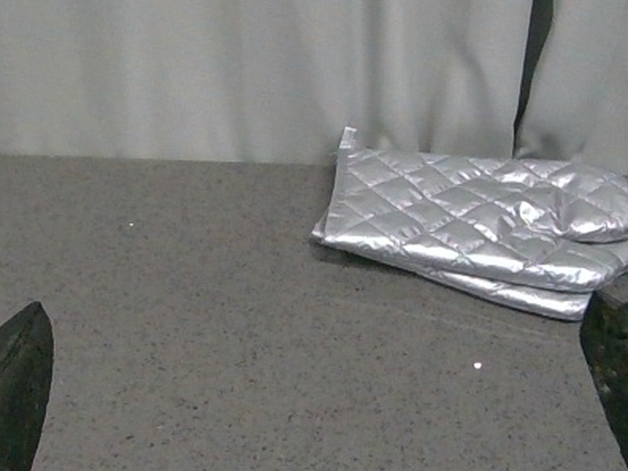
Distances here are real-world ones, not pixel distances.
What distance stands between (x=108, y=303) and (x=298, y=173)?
0.238m

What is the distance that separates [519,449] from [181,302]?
0.793 ft

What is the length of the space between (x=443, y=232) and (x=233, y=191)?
0.647ft

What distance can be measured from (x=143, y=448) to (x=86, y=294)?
0.146 m

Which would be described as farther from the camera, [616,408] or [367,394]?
[367,394]

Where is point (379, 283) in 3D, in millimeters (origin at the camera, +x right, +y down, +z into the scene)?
(50, 36, 503)

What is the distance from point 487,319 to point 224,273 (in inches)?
7.86

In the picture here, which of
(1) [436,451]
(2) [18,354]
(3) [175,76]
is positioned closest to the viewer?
(2) [18,354]

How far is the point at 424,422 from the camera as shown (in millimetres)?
399

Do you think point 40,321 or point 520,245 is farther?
point 520,245

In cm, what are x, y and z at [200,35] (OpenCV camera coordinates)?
(-10.1, -17.9, 55.1)

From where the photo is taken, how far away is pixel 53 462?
1.147ft

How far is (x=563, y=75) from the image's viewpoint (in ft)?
1.909

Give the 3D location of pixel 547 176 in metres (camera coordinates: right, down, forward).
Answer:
(0.203, -0.052, 0.572)

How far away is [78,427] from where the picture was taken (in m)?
0.369

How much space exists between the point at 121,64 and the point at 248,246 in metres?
0.210

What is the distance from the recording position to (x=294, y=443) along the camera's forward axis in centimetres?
37.7

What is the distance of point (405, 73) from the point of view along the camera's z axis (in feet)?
1.916

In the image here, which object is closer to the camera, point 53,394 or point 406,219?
point 53,394

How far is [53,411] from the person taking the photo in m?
0.376

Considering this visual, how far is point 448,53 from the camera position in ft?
1.890

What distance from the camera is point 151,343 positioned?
1.407 ft

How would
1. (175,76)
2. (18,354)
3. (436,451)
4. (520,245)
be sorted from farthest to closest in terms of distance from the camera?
(175,76)
(520,245)
(436,451)
(18,354)
